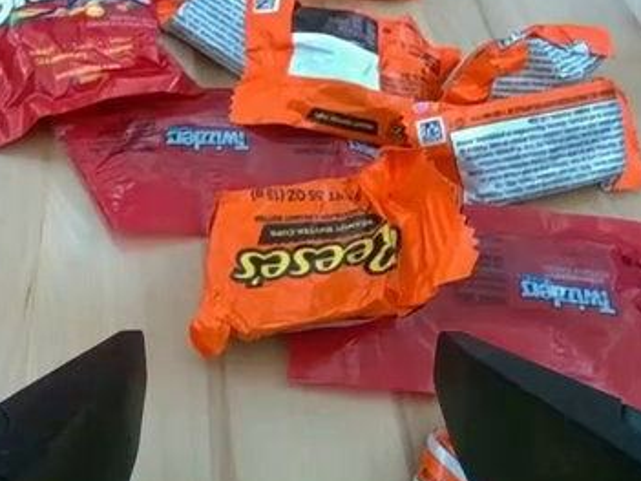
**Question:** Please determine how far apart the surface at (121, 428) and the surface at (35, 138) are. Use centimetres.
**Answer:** about 13.0 cm

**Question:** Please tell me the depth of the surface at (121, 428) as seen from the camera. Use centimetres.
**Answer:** about 8.6 cm

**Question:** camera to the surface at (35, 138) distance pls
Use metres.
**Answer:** about 0.182 m

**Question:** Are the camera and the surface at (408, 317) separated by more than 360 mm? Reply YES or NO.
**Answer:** NO

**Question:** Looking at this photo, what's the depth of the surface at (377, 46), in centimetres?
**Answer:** about 19.4 cm

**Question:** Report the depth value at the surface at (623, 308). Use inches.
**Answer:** about 6.7 in

